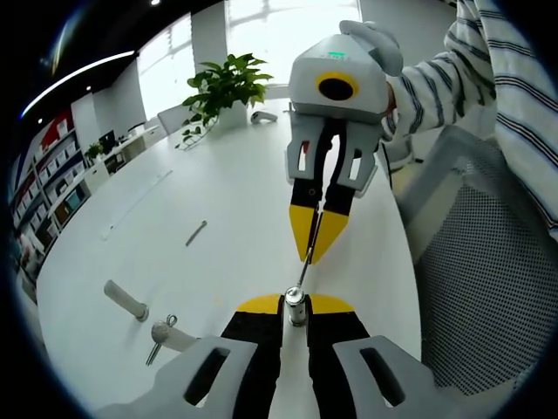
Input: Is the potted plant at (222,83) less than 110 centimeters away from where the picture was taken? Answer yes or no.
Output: Yes
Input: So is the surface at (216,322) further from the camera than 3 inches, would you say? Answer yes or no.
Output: Yes
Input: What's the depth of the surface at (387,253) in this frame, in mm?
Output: 206
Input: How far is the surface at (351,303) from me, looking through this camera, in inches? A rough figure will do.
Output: 6
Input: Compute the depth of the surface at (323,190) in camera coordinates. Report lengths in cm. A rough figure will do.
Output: 32
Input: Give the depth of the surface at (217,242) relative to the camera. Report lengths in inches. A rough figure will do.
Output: 9
